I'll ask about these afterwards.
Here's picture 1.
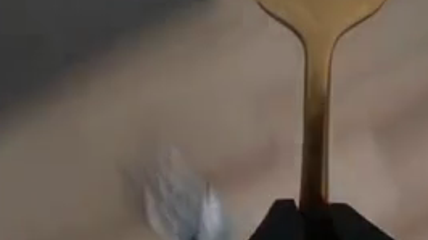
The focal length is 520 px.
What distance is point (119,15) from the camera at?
It's about 27.7 centimeters away.
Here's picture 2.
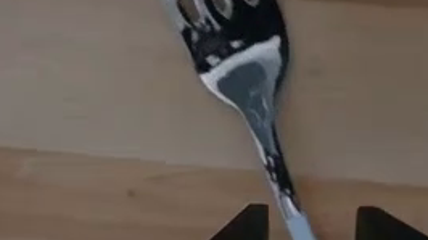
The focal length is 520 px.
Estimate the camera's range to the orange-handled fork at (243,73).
I'd estimate 13.0 centimeters.
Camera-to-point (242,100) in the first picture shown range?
Roughly 27.2 centimeters.
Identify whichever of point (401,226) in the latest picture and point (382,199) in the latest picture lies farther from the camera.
I'd go with point (382,199) in the latest picture.
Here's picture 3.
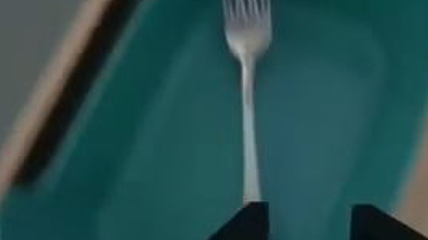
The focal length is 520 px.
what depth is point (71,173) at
The depth is 24.7 centimeters.
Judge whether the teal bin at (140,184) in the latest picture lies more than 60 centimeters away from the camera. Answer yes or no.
no
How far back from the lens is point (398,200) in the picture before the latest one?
About 13.0 centimeters from the camera.
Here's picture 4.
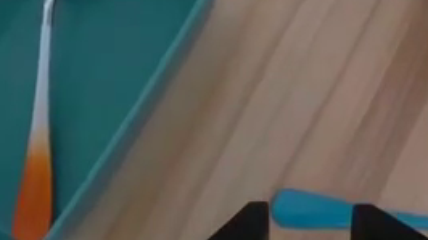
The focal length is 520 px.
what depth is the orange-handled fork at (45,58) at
The camera is 28.8 centimeters from the orange-handled fork at (45,58).
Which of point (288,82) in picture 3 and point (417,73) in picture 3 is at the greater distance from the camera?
Point (288,82) in picture 3, it's more distant.
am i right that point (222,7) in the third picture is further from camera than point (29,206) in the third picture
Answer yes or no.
yes
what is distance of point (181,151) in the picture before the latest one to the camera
28.6 centimeters.
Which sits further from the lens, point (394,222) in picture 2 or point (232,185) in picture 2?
The more distant is point (232,185) in picture 2.
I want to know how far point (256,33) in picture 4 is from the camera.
29.9 centimeters or so.
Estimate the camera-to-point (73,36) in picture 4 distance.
That's 29.8 centimeters.
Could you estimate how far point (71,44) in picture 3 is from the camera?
30.4 centimeters or so.
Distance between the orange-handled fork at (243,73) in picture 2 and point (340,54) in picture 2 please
Around 2.4 centimeters, point to point.
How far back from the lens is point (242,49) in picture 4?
It's 29.7 centimeters away.
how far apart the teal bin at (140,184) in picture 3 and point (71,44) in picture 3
Just about 8.9 centimeters.
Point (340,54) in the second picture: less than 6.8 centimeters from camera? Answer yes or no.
no
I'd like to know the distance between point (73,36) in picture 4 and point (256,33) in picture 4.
My estimate is 10.1 centimeters.
